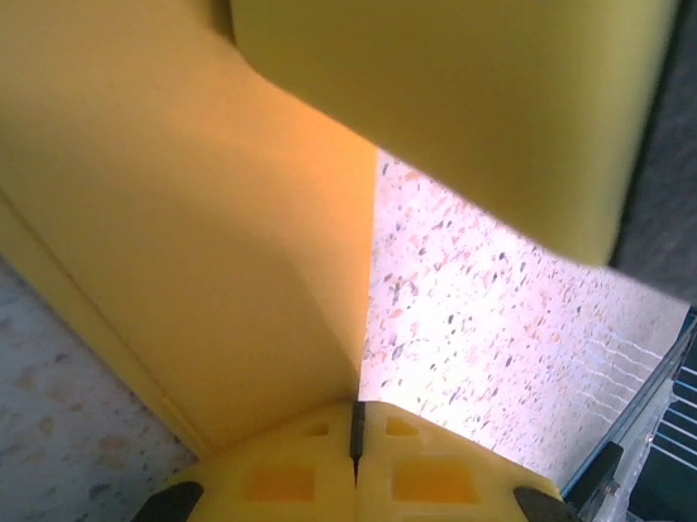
The actual distance between the orange-yellow paper at pixel x=197, y=200 and pixel x=318, y=335 is close to 3.2 cm.
The actual distance between pixel x=482, y=430 and pixel x=206, y=54 is close to 13.9 cm.
The actual distance between pixel x=265, y=224 and pixel x=237, y=306 is close to 1.1 cm.
The actual distance between pixel x=24, y=326 and pixel x=453, y=220 is close to 7.3 cm.
For pixel x=318, y=335 versus the orange-yellow paper at pixel x=197, y=200, closer to the camera is the orange-yellow paper at pixel x=197, y=200.
In this image, the depth of pixel x=453, y=220 is roughly 9.7 cm.
The camera is separated from pixel x=206, y=54 by 4.9 cm.
The depth of pixel x=237, y=306 is 6.4 cm.
